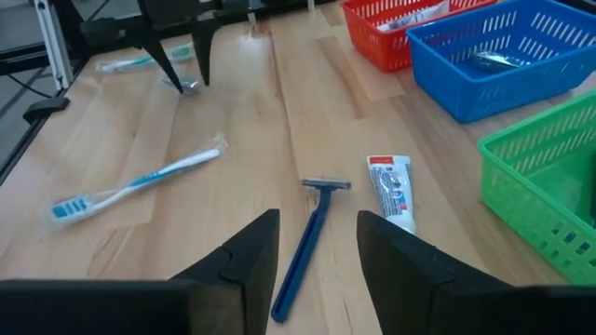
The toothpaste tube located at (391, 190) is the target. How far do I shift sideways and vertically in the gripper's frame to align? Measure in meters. Right by 0.063 m; down by 0.041 m
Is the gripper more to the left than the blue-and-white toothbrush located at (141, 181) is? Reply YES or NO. NO
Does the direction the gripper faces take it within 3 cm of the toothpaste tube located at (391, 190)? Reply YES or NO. NO
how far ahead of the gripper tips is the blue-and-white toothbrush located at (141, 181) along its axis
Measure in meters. Approx. 0.174 m
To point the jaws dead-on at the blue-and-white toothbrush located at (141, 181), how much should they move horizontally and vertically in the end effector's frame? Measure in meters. Left by 0.161 m; down by 0.058 m
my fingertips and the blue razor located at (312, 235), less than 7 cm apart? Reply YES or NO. NO
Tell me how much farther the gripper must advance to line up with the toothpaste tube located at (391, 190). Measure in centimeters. Approx. 11.8 cm
